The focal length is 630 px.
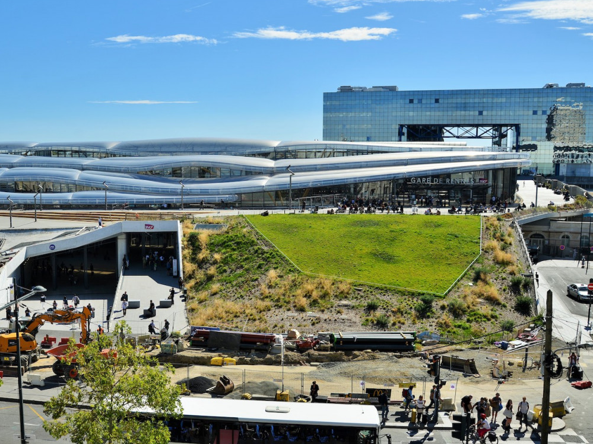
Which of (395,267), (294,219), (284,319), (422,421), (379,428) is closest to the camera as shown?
(379,428)

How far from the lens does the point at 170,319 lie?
36895mm

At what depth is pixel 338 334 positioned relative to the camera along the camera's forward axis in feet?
108

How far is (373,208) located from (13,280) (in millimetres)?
34294

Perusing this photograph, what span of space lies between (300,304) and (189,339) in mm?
7435

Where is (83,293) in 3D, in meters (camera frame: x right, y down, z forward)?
(-16.24, 5.48, 46.91)

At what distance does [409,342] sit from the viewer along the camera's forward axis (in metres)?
32.5

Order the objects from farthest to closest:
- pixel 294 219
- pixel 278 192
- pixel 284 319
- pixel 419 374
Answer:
pixel 278 192, pixel 294 219, pixel 284 319, pixel 419 374

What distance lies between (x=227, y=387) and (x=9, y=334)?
12879mm

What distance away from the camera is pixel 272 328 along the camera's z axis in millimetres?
34897

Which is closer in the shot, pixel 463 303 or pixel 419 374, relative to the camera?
pixel 419 374

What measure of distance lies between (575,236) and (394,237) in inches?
1052

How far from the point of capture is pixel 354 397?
2437 centimetres

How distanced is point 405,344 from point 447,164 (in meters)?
52.0

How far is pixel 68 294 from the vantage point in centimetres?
4624

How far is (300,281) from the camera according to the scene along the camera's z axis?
131ft

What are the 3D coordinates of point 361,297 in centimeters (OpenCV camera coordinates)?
(380, 446, 3800)

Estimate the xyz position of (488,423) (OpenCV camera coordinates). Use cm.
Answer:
(653, 692, 2244)

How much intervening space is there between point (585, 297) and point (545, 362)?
34.5 meters

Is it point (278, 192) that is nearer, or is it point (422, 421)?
point (422, 421)

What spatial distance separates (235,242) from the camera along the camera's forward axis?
47295 mm

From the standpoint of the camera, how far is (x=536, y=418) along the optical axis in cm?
2314

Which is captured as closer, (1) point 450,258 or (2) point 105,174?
(1) point 450,258
